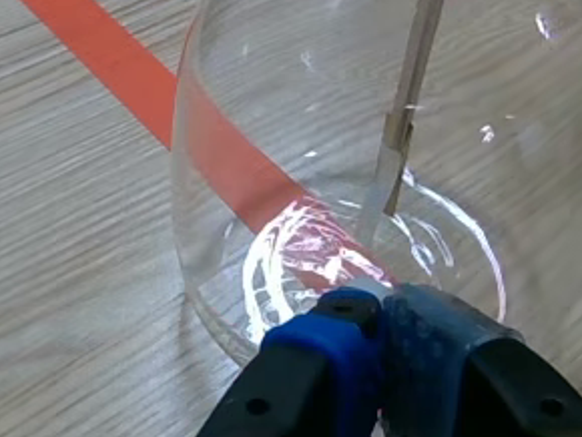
Operator: Tell me the distance from the viewpoint to the surface at column 17, row 91.
Robot: 246 mm.
Operator: Between the surface at column 267, row 185 and the surface at column 177, row 295, which is nearer the lens?
Robot: The surface at column 267, row 185.
Operator: What is the depth value of the surface at column 39, row 239?
Robot: 208 mm.
Operator: Relative to the camera, is the surface at column 73, row 195 nearer than the surface at column 520, row 165?
Robot: No.
Operator: What's the range from the camera to the surface at column 101, row 73?
Robot: 253 mm.
Operator: how far is the surface at column 17, row 91 from the surface at column 73, row 195 in real life
Robot: 48 mm.
